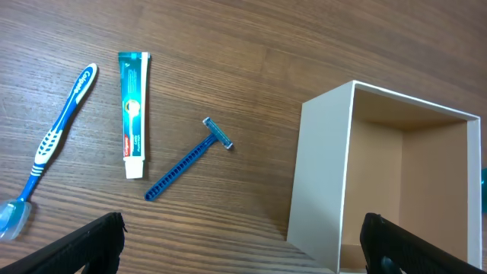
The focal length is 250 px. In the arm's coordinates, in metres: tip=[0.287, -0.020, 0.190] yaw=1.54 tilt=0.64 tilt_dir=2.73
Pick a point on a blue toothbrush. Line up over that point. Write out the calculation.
Blue toothbrush: at (16, 208)
Going straight down, the gripper lands at: (195, 188)
Error right in the image ≈ -0.166 m
Error up in the image ≈ -0.016 m
Image right, in the arm's axes = (cos(yaw), sin(yaw)) = (cos(1.54), sin(1.54)) = (0.031, 1.000)
Image up, in the arm's axes = (-sin(yaw), cos(yaw)) = (-1.000, 0.031)
Move = error right × image right + error up × image up = -0.166 × (0.031, 1.000) + (-0.016) × (-1.000, 0.031) = (0.011, -0.166) m
Goal = tip + move = (0.287, -0.020) + (0.011, -0.166) = (0.298, -0.186) m
Length of the move = √(0.011² + (-0.166)²) = 0.166 m
Lined up already (within 0.02 m)? 0.166 ≥ 0.02, so no
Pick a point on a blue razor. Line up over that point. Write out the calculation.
Blue razor: at (217, 135)
Going straight down, the gripper lands at: (195, 188)
Error right in the image ≈ 0.022 m
Error up in the image ≈ 0.062 m
Image right, in the arm's axes = (cos(yaw), sin(yaw)) = (cos(1.54), sin(1.54)) = (0.031, 1.000)
Image up, in the arm's axes = (-sin(yaw), cos(yaw)) = (-1.000, 0.031)
Move = error right × image right + error up × image up = 0.022 × (0.031, 1.000) + 0.062 × (-1.000, 0.031) = (-0.061, 0.024) m
Goal = tip + move = (0.287, -0.020) + (-0.061, 0.024) = (0.226, 0.004) m
Length of the move = √((-0.061)² + 0.024²) = 0.066 m
Lined up already (within 0.02 m)? 0.066 ≥ 0.02, so no
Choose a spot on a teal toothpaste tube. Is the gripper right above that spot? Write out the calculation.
Teal toothpaste tube: at (132, 60)
Going straight down, the gripper lands at: (195, 188)
Error right in the image ≈ -0.076 m
Error up in the image ≈ 0.144 m
Image right, in the arm's axes = (cos(yaw), sin(yaw)) = (cos(1.54), sin(1.54)) = (0.031, 1.000)
Image up, in the arm's axes = (-sin(yaw), cos(yaw)) = (-1.000, 0.031)
Move = error right × image right + error up × image up = -0.076 × (0.031, 1.000) + 0.144 × (-1.000, 0.031) = (-0.146, -0.072) m
Goal = tip + move = (0.287, -0.020) + (-0.146, -0.072) = (0.141, -0.092) m
Length of the move = √((-0.146)² + (-0.072)²) = 0.163 m
Lined up (within 0.02 m)? 0.163 ≥ 0.02, so no
